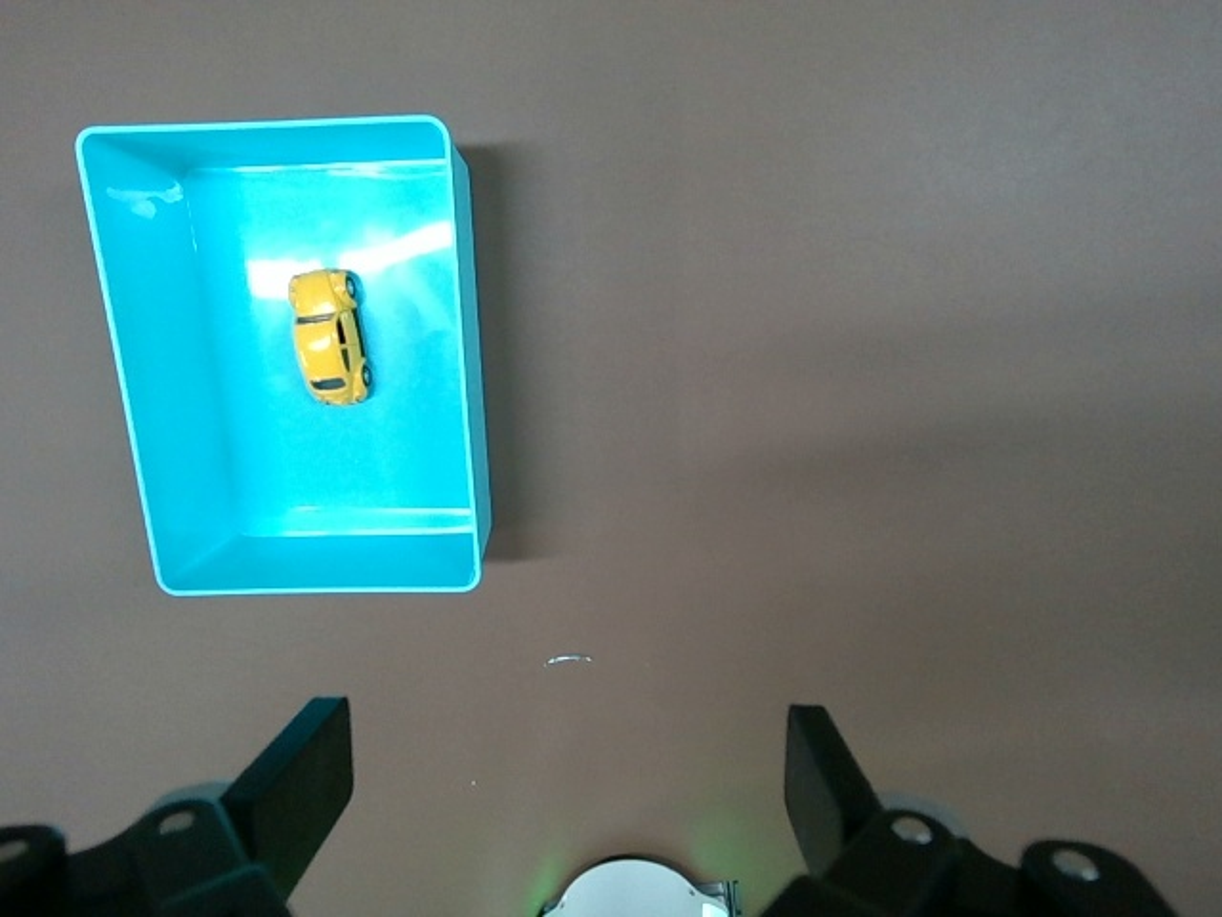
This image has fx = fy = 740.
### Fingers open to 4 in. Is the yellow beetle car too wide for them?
no

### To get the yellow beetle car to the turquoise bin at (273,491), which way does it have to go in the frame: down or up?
down

